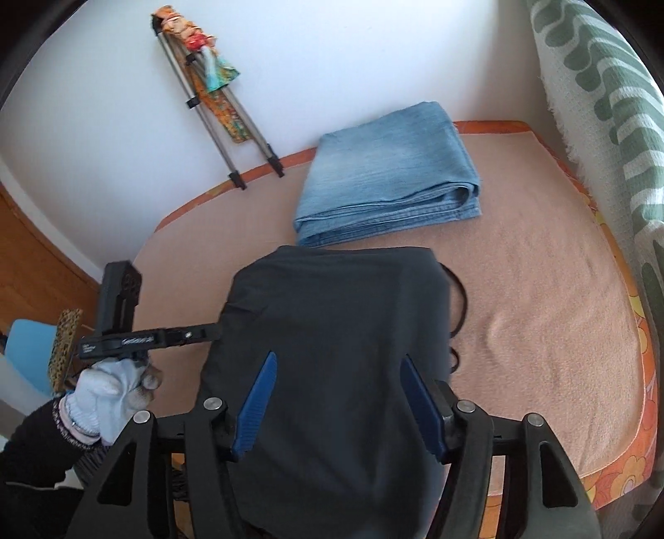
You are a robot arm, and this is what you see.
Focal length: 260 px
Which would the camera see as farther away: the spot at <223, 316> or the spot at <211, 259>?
spot at <211, 259>

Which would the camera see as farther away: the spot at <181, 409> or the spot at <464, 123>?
spot at <464, 123>

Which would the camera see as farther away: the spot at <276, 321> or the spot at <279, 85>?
spot at <279, 85>

